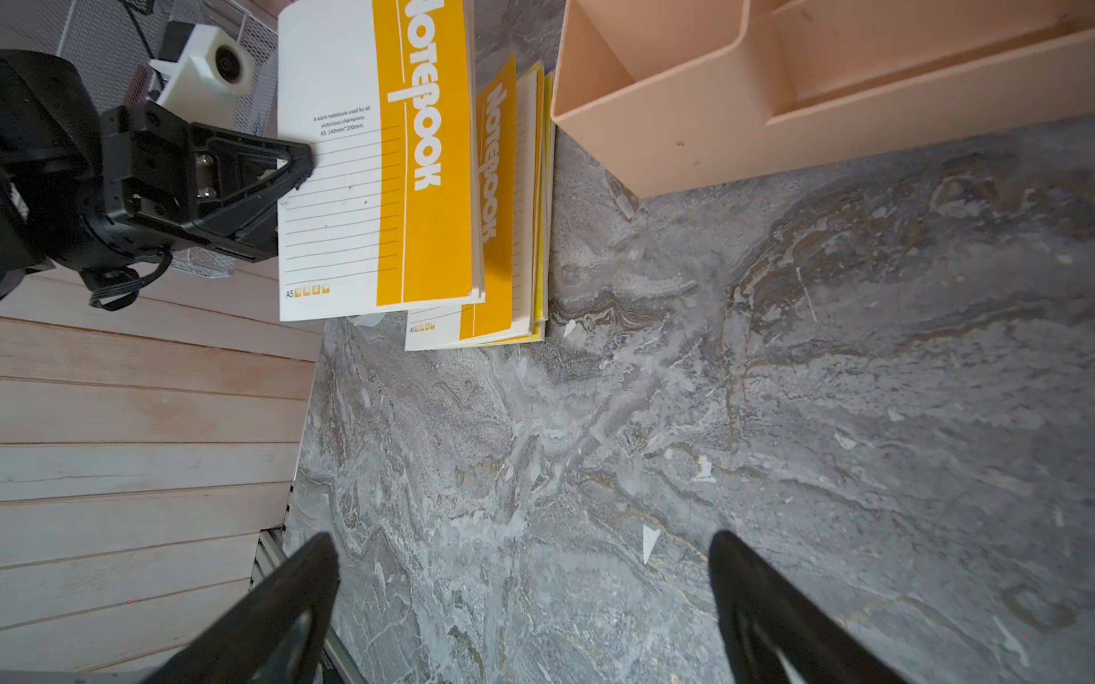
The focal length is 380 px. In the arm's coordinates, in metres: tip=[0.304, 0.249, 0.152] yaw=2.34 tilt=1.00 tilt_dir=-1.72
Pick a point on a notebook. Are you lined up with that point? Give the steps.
Notebook: pixel (378, 224)
Where the gripper would land if lowered straight down: (720, 505)
Error right in the picture ~ -0.140 m
Error up in the picture ~ 0.148 m
Picture right, in the arm's axes = (cos(yaw), sin(yaw)) = (cos(2.34), sin(2.34)) = (-0.696, 0.718)
Picture up, in the arm's axes = (-sin(yaw), cos(yaw)) = (-0.718, -0.696)
Move = error right * picture right + error up * picture up = -0.140 * (-0.696, 0.718) + 0.148 * (-0.718, -0.696) = (-0.009, -0.204) m
Target = tip + move = (0.304, 0.249) + (-0.009, -0.204) = (0.295, 0.045) m
Distance to move = sqrt((-0.009)**2 + (-0.204)**2) = 0.204 m
Lined up (within 0.02 m)? 0.204 >= 0.02, so no
